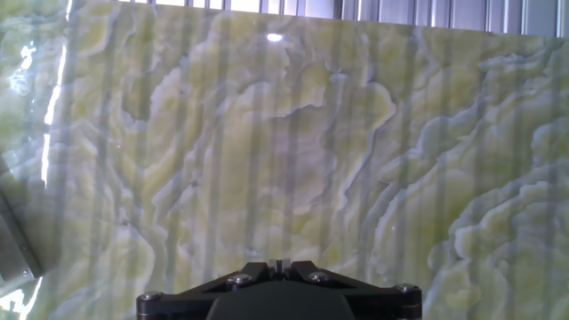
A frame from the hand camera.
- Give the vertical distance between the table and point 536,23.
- About 0.0 cm
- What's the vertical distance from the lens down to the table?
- About 42.7 cm
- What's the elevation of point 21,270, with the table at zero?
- About 1.5 cm
